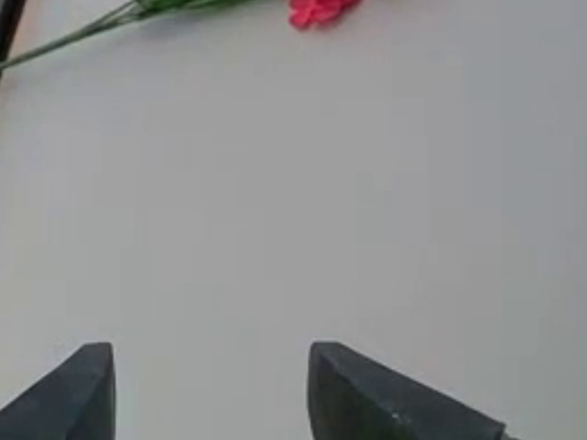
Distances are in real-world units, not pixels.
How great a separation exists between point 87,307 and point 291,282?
0.362 ft

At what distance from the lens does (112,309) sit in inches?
14.71

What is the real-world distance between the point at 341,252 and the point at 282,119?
8.7 cm

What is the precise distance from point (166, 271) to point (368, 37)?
165 mm

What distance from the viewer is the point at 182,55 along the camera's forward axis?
1.455ft

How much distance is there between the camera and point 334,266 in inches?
14.00

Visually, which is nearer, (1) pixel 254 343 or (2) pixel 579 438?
(2) pixel 579 438

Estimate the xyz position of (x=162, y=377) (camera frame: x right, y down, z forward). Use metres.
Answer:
(-0.064, 0.076, 0.349)

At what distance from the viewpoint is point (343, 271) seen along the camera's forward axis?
1.158 feet

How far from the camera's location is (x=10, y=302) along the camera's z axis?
1.287 ft

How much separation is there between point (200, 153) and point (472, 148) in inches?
5.44

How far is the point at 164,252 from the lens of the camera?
382 mm

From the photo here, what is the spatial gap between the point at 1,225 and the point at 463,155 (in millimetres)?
260

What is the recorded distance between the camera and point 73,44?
0.475m

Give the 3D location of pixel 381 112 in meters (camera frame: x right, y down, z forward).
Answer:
(0.042, -0.054, 0.389)

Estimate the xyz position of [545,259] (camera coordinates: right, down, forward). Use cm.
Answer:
(10.2, 1.7, 33.4)

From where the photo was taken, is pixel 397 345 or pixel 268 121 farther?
pixel 268 121

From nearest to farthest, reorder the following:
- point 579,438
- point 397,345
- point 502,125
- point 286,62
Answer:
point 579,438 → point 397,345 → point 502,125 → point 286,62

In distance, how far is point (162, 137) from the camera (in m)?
0.419

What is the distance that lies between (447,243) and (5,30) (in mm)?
337

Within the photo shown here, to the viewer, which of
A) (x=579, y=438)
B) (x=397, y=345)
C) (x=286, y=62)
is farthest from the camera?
(x=286, y=62)

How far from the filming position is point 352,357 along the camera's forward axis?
100 mm

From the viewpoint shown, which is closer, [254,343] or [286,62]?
[254,343]
